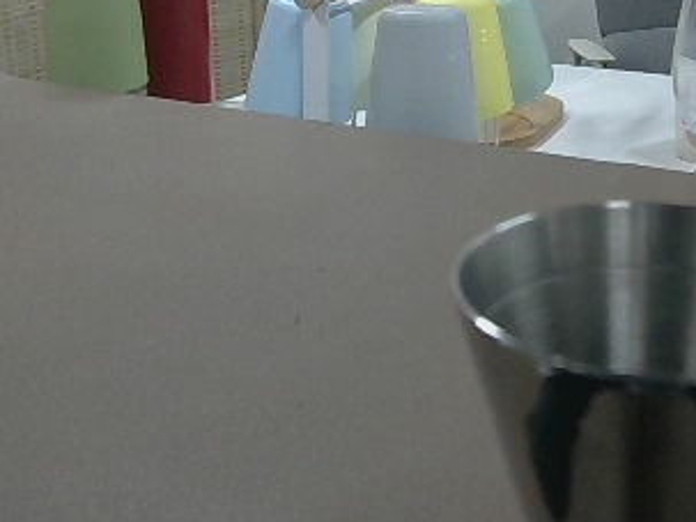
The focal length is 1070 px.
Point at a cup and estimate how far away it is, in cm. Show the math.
Pixel: (423, 95)
Edge pixels: (374, 64), (472, 75)
Span in the image = √((472 − 374)² + (75 − 64)²) = 99 px
Actual span ≈ 6.3 cm
Depth = focal length × actual span ÷ span in the image = 1070 × 6.3 ÷ 99 = 68.1 cm
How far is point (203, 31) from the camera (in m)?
0.875
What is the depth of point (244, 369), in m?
0.339
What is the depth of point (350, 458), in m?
0.290
